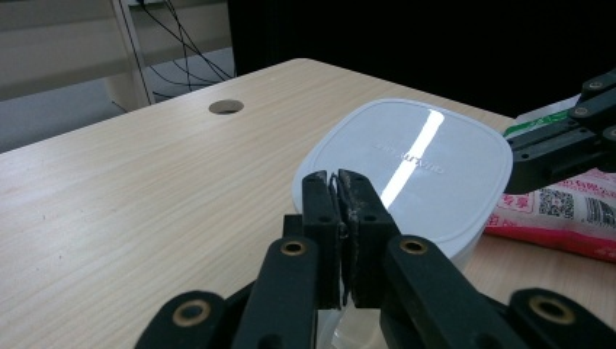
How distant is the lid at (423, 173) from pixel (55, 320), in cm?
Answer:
23.4 centimeters
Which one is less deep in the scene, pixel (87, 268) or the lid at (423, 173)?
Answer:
the lid at (423, 173)
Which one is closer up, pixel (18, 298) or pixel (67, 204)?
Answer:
pixel (18, 298)
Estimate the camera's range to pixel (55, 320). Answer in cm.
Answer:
19.6 centimeters
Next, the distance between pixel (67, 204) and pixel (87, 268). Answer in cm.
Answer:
8.8 centimeters
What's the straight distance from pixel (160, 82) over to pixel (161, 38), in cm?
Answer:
24.5 centimeters
